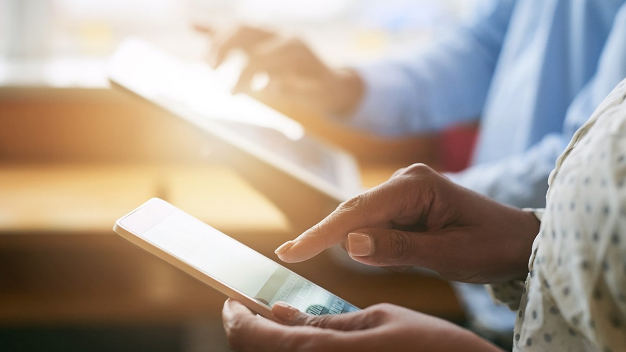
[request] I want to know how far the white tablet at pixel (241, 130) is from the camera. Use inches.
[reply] 25.7 inches.
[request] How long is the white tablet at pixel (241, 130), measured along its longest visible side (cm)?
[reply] 22.0 centimetres.
